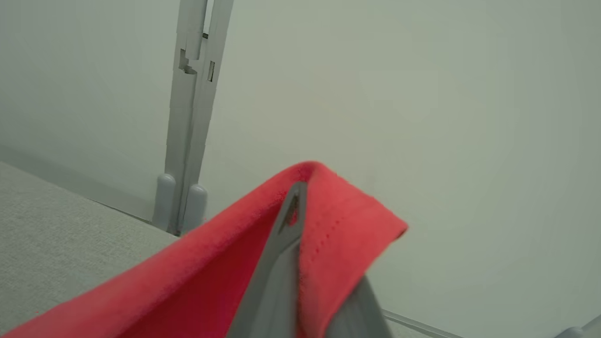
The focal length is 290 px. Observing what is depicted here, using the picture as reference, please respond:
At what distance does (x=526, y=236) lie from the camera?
0.56m

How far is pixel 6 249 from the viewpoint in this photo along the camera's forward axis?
9.98 inches

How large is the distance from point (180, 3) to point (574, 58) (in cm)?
60.3

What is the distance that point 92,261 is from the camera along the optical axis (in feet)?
0.91

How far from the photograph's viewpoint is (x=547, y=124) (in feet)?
1.49

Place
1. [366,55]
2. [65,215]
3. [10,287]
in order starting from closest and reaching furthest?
[10,287]
[65,215]
[366,55]

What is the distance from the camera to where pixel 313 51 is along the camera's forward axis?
457mm

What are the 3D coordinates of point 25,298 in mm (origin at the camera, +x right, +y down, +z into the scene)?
(-227, 107, 227)

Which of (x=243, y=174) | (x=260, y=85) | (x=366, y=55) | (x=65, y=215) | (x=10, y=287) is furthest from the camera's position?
(x=243, y=174)

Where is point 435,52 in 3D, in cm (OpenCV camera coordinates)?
(20.4, -17.6, 43.1)

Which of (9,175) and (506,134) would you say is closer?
(9,175)

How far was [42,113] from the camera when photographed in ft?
1.95

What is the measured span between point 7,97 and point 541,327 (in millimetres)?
1325

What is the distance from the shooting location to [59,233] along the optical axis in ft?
0.96

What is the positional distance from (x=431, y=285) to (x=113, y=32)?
2.694ft

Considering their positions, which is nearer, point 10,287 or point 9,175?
point 10,287

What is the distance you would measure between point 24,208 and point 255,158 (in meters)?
0.35

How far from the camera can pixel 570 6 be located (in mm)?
371

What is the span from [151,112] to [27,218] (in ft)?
1.02

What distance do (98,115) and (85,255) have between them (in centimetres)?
40.5

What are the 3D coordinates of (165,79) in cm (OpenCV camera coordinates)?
(-24.6, -16.3, 51.9)

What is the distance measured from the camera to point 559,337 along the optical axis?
673 millimetres
